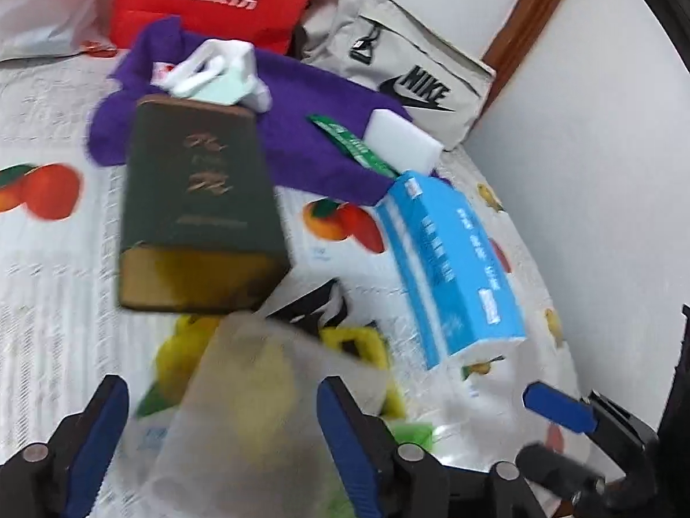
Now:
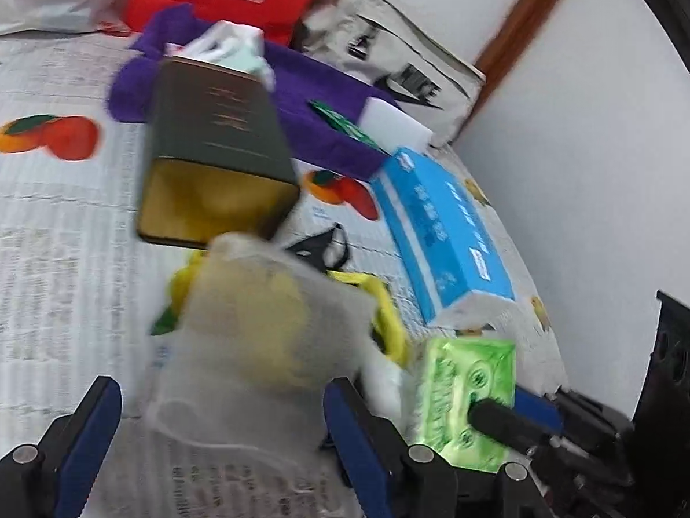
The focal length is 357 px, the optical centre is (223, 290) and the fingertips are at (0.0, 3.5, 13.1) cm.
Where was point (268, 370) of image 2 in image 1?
[257, 449]
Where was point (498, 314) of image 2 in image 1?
[507, 349]
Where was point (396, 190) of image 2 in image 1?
[403, 219]
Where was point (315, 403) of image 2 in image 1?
[302, 484]
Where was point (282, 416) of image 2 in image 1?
[271, 495]
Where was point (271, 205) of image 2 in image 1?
[258, 273]
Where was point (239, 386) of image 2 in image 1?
[229, 465]
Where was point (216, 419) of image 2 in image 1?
[206, 496]
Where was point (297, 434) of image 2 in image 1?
[285, 512]
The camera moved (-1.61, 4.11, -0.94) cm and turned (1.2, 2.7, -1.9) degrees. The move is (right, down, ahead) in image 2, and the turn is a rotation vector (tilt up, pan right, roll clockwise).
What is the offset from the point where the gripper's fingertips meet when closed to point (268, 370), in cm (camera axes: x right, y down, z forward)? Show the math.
Match in image 1: (257, 449)
Lens distortion: too large to triangulate
Depth by eye ≈ 15.3 cm
Right of the camera = (x − centre x) × depth / focal length = (268 − 223) × 15.3 / 357 = 1.9 cm
Down from the camera = (y − centre y) × depth / focal length = (370 − 290) × 15.3 / 357 = 3.4 cm
Offset = (right, down, depth) − fingertips = (1.9, 3.4, 15.3) − (0.0, 3.5, 13.1) = (1.9, -0.1, 2.2) cm
If I closed now, would that point be between the fingertips? no
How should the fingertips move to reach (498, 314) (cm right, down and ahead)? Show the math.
Match in image 1: (507, 349)
Lens distortion: too large to triangulate
Depth by eye ≈ 24.2 cm
Right of the camera ≈ 24.0 cm
Down from the camera ≈ 2.0 cm
Offset = (right, down, depth) − fingertips = (24.0, 2.0, 24.2) − (0.0, 3.5, 13.1) = (24.0, -1.5, 11.1) cm
If I closed now, would that point be between the fingertips? no
